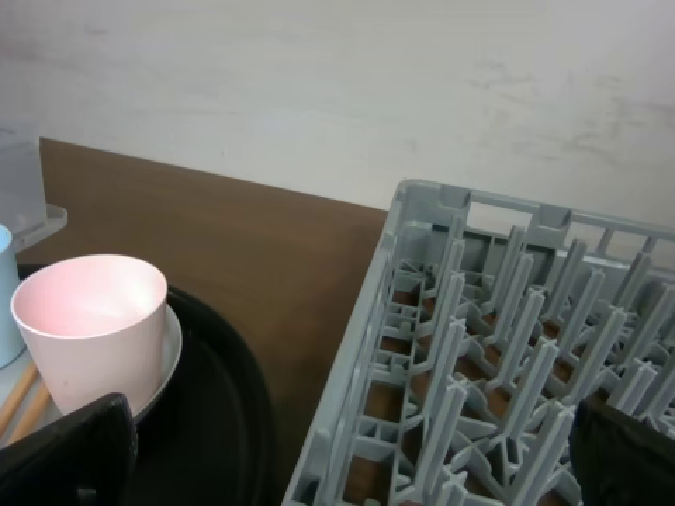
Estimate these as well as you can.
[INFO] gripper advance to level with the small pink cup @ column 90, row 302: 16.9 centimetres
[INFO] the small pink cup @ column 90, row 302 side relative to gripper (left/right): left
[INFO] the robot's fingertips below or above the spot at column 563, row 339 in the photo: below
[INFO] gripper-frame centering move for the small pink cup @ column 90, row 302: left by 16.1 centimetres and down by 7.4 centimetres
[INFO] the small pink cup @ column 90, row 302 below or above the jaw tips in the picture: above
